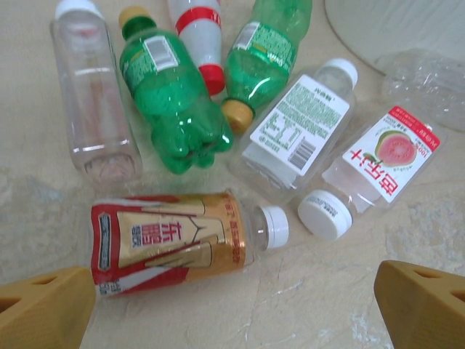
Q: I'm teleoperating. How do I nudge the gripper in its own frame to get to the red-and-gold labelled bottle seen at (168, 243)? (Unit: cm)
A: Left by 3.6 cm; down by 3.5 cm; forward by 5.8 cm
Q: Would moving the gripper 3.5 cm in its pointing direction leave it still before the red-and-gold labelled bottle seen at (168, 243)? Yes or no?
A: Yes
